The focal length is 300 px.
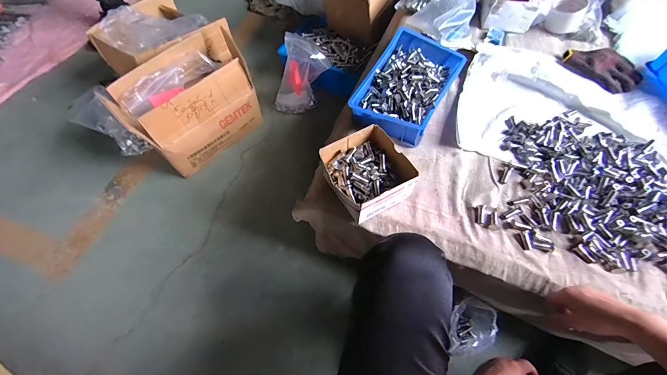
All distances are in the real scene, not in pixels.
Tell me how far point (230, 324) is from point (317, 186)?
47.3 cm

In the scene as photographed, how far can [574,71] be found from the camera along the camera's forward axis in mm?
749

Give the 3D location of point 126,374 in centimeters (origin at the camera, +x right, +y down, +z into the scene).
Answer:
(-50.8, 45.9, 73.7)

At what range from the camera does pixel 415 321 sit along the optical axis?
40.1 centimetres

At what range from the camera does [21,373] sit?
745mm

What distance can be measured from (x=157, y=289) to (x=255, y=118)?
0.616m

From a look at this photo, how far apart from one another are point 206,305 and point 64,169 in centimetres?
89.9

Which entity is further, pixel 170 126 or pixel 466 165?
pixel 170 126

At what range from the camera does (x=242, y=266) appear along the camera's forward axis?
869mm

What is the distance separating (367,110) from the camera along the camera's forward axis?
652 millimetres

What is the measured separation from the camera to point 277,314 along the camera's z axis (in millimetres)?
813

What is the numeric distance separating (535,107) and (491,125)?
152mm

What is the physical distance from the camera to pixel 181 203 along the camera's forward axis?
980 mm

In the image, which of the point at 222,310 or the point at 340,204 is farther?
the point at 222,310

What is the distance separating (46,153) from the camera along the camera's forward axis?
1.229 m

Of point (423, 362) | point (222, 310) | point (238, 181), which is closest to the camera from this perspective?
point (423, 362)

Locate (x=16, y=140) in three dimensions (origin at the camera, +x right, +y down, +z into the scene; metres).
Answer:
(-1.277, -0.189, 1.212)

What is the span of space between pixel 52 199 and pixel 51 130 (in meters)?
0.381

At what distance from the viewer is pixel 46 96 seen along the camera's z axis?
4.244ft

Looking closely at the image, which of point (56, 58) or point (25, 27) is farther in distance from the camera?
point (25, 27)

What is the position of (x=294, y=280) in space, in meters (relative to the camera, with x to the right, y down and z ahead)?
(-0.108, 0.260, 0.838)

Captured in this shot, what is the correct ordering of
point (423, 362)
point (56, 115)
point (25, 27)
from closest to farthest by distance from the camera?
point (423, 362)
point (56, 115)
point (25, 27)

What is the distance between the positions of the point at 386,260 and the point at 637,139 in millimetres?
655
